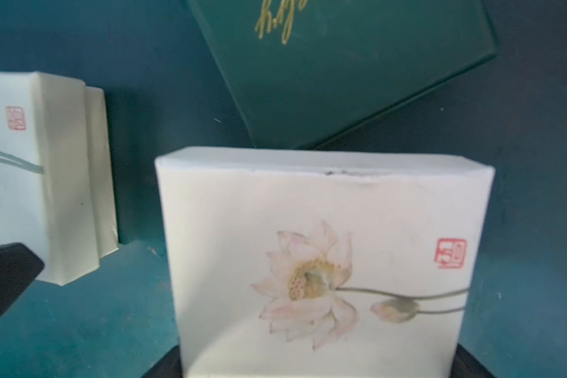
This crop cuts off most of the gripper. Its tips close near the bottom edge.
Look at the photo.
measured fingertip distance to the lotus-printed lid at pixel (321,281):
4 cm
